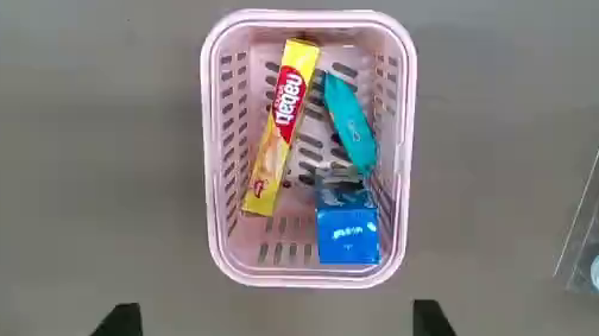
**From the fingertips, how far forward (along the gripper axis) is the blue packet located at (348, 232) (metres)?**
The fingertips would come level with the blue packet located at (348, 232) after a forward move of 0.273 m.

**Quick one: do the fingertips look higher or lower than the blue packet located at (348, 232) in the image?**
In the image, the fingertips appear lower than the blue packet located at (348, 232).

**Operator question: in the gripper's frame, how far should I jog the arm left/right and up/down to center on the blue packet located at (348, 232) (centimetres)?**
To line the gripper up with the blue packet located at (348, 232) in its own frame, it should move 4.7 cm to the right and 6.1 cm down.

